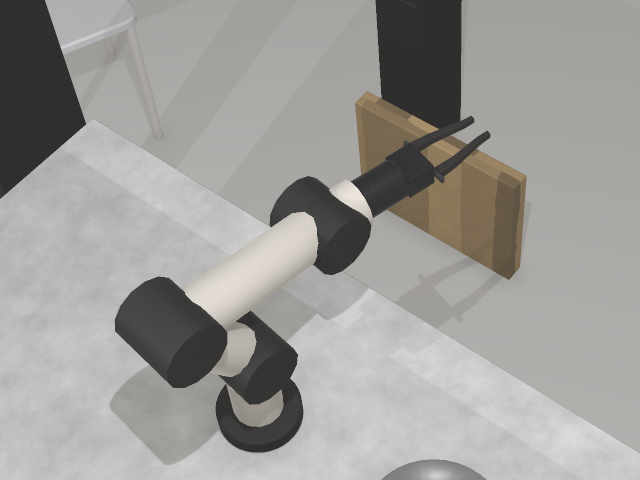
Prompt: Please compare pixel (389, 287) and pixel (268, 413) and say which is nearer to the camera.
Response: Pixel (268, 413)

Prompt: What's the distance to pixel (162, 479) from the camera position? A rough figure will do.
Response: 2.0 m

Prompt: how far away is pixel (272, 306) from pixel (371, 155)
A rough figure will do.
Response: 1.1 m

